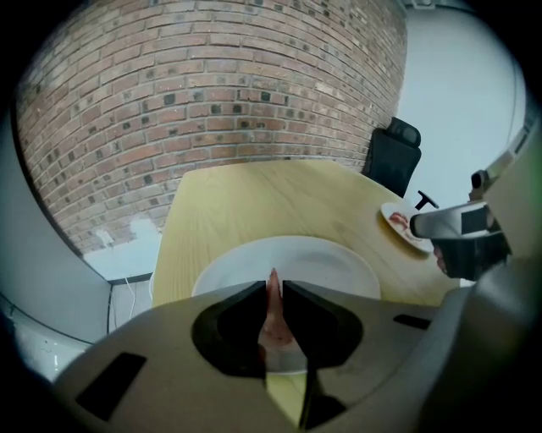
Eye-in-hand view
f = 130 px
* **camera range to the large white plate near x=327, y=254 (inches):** 5.5
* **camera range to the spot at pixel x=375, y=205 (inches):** 10.1
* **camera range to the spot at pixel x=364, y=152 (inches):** 35.4
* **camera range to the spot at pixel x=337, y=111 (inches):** 22.7
